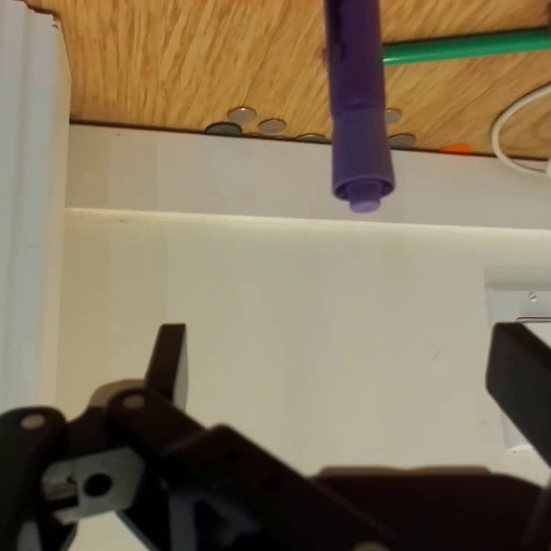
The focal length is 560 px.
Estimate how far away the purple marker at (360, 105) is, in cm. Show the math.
Physical size: about 1.6 cm
Edge pixels: (330, 107), (384, 104)
Size in the image = sqrt((384 - 330)^2 + (107 - 104)^2) = 54 px
Distance = focal length * physical size / size in the image = 560 * 1.6 / 54 = 16.6 cm
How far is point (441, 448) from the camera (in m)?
0.356
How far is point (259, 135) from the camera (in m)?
0.366
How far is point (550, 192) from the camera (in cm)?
40.3
